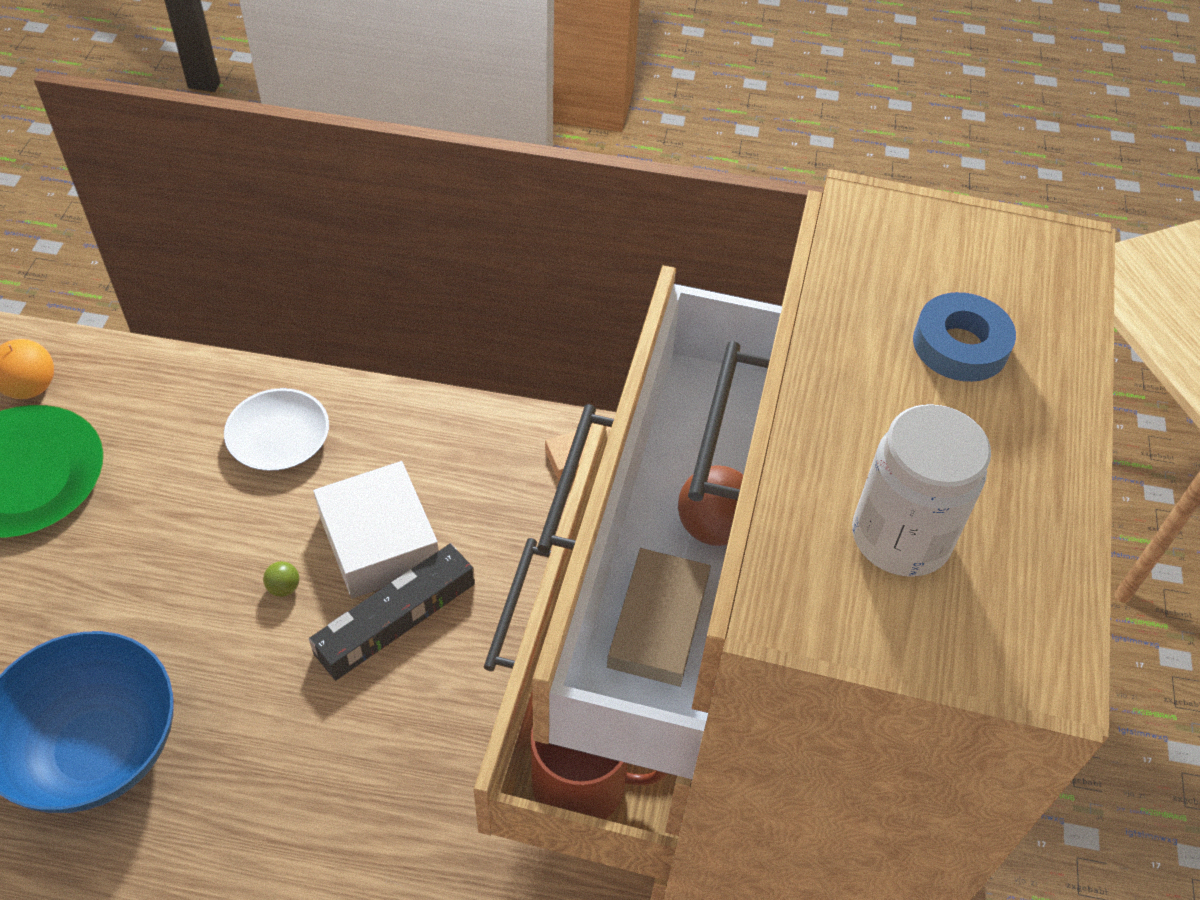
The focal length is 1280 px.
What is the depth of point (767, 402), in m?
0.896
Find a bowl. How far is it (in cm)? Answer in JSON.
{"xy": [81, 721], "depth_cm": 134.7}
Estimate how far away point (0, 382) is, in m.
1.558
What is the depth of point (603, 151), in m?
2.914
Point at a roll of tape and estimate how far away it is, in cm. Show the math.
Location: (958, 353)
Edges: (918, 320), (1010, 353)
Size in pixels = sqrt((1010 - 918)**2 + (353 - 320)**2) = 98 px
Physical size ~ 6.6 cm
Depth = focal length * physical size / size in pixels = 1280 * 6.6 / 98 = 86.2 cm
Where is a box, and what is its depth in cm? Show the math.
Location: (375, 527)
Edges: (358, 475), (396, 577)
Size in pixels = sqrt((396 - 358)**2 + (577 - 475)**2) = 109 px
Physical size ~ 13.0 cm
Depth = focal length * physical size / size in pixels = 1280 * 13.0 / 109 = 152.7 cm
